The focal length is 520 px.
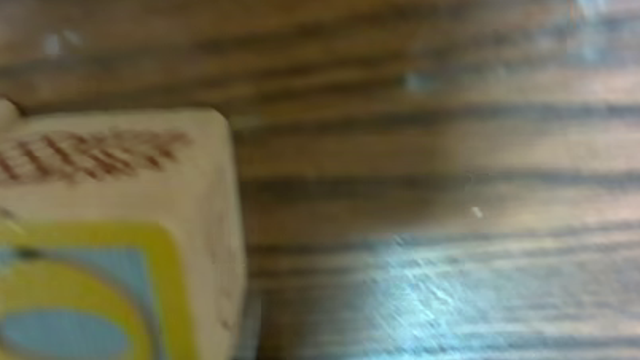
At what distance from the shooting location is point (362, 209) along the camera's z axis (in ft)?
0.26

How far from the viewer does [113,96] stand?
71mm

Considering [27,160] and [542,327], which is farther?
[542,327]

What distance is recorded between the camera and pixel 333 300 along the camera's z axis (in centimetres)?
8.5

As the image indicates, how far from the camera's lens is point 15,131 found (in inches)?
2.62

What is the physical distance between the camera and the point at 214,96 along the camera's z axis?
0.233 feet

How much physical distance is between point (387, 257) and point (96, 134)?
0.05 m

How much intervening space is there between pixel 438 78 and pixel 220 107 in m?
0.03

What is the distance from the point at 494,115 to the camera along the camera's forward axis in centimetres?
7.3

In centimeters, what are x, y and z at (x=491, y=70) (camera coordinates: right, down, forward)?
(2.2, -1.4, 7.1)

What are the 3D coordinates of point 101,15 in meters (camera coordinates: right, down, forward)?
(-0.029, -0.022, 0.067)

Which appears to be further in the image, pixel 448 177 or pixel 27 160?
pixel 448 177

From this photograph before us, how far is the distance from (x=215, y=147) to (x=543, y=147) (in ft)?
0.15

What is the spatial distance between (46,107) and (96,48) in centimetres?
1.2

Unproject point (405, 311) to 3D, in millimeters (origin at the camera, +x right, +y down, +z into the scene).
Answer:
(14, 22, 86)

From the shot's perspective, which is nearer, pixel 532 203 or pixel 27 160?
pixel 27 160

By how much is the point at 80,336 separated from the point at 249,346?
4.4cm

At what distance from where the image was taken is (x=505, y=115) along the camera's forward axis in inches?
2.87

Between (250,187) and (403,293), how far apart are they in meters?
0.03

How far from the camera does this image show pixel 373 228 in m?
0.08

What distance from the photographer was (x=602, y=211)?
0.08 meters
